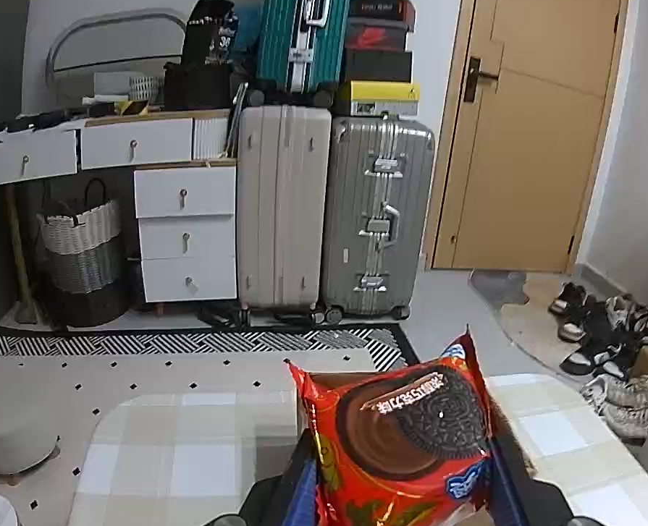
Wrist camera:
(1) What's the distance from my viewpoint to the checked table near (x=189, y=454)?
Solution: 2.0 ft
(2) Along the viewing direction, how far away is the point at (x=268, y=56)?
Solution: 5.4 ft
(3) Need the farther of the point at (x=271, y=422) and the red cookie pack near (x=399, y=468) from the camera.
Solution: the point at (x=271, y=422)
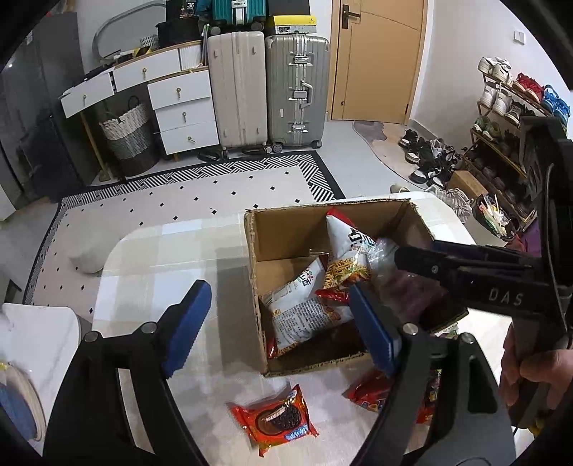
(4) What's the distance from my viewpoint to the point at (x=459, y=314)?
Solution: 0.6 ft
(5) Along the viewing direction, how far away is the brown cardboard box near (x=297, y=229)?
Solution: 1.0 ft
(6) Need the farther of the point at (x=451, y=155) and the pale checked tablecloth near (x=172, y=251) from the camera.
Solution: the point at (x=451, y=155)
